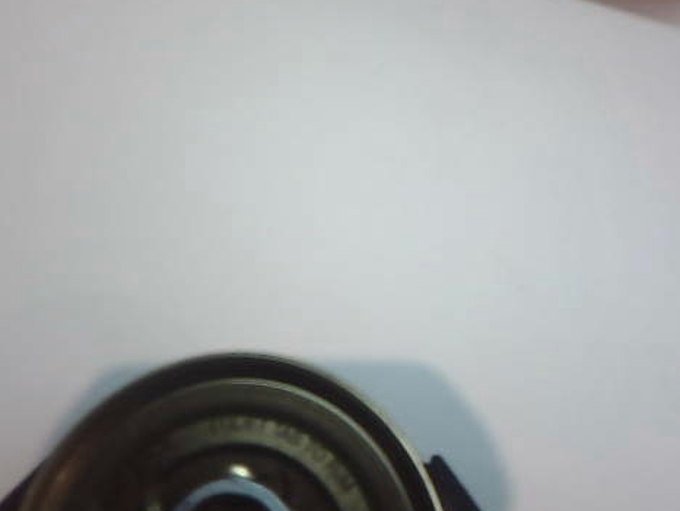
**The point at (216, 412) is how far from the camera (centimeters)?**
9.2 cm.

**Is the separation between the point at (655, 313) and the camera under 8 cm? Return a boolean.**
False

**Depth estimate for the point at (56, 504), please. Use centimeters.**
8.7 cm.

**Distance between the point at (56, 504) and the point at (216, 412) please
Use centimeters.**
2.3 cm.

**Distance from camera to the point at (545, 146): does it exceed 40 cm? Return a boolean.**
False

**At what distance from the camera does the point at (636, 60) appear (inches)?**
6.3 in.

